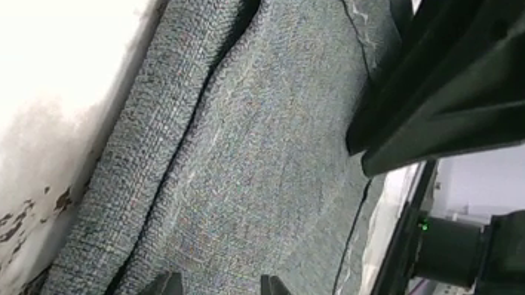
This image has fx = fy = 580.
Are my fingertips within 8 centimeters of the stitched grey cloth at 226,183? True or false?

True.

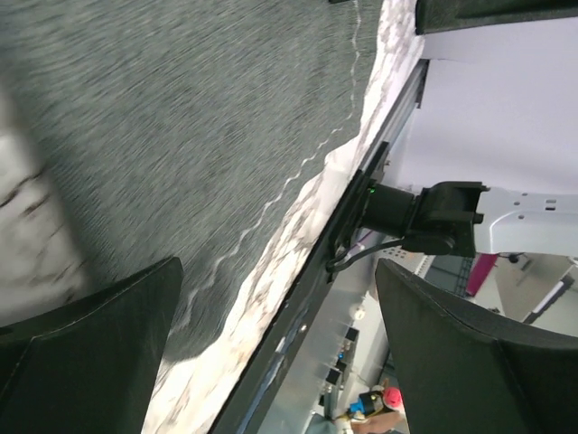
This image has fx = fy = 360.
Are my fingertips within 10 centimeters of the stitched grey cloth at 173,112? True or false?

True.

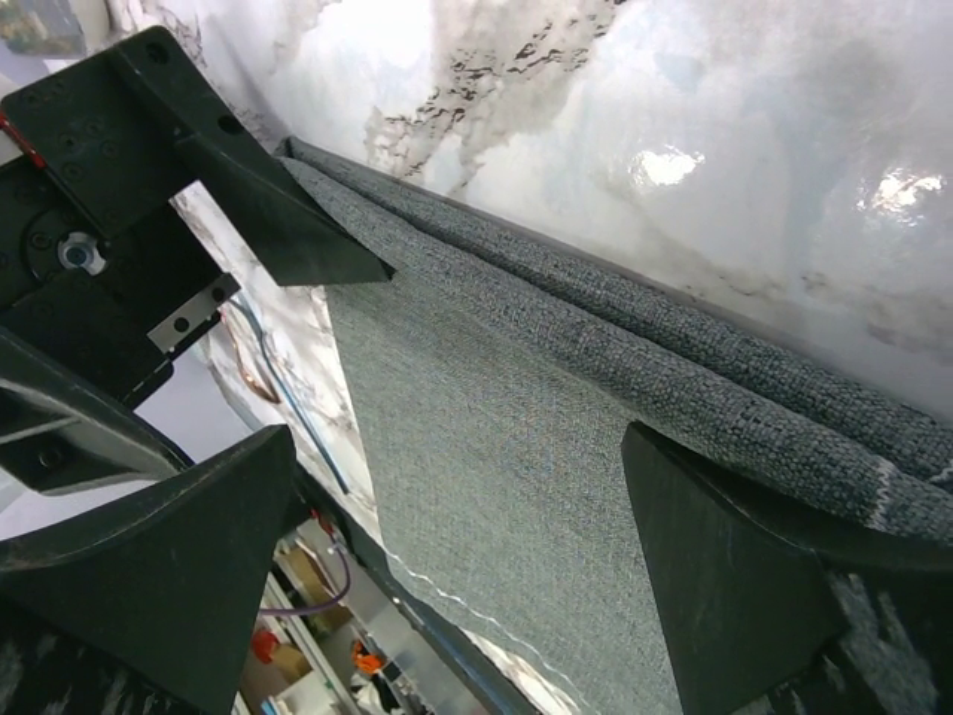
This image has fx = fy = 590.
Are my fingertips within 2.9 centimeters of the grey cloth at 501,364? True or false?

False.

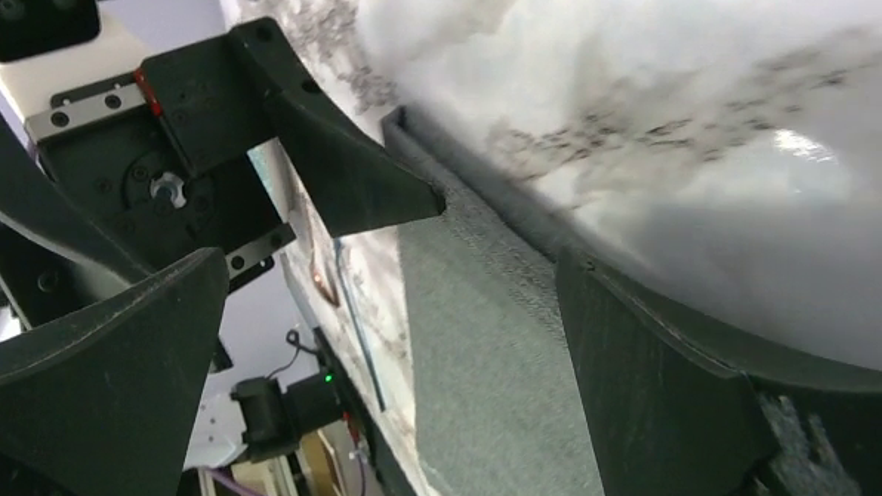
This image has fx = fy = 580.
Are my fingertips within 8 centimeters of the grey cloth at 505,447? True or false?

False.

